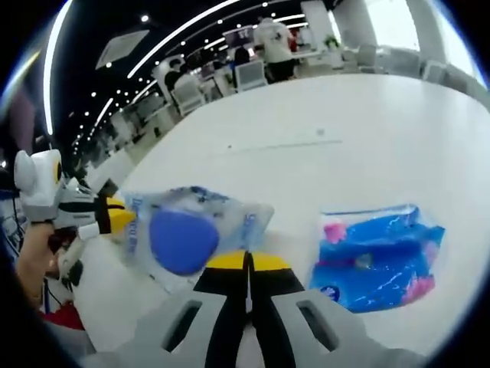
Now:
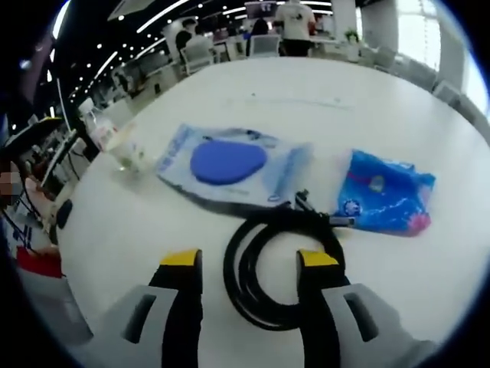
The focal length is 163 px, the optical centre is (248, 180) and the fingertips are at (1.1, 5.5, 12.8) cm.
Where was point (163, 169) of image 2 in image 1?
[132, 249]
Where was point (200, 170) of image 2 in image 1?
[161, 254]
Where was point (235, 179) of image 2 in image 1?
[194, 268]
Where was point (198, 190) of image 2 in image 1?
[167, 281]
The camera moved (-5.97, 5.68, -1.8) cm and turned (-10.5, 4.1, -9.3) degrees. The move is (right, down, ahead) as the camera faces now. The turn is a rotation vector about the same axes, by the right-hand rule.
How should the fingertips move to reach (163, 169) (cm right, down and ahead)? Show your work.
Same point in image 1: (132, 249)
Lens distortion: too large to triangulate
Depth ≈ 22.5 cm
Right of the camera ≈ -13.0 cm
Down from the camera ≈ -1.8 cm
From the fingertips = (right, down, depth) − fingertips = (-13.0, -1.8, 22.5) − (1.1, 5.5, 12.8) = (-14.1, -7.3, 9.7) cm
Between the fingers? no
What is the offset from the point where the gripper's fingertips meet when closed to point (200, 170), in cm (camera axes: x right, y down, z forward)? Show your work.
Same point in image 1: (161, 254)
Lens distortion: too large to triangulate
Depth ≈ 20.1 cm
Right of the camera = (x − centre x) × depth / focal length = (200 − 248) × 20.1 / 163 = -5.9 cm
Down from the camera = (y − centre y) × depth / focal length = (170 − 180) × 20.1 / 163 = -1.2 cm
From the fingertips = (right, down, depth) − fingertips = (-5.9, -1.2, 20.1) − (1.1, 5.5, 12.8) = (-7.0, -6.7, 7.3) cm
Between the fingers? no
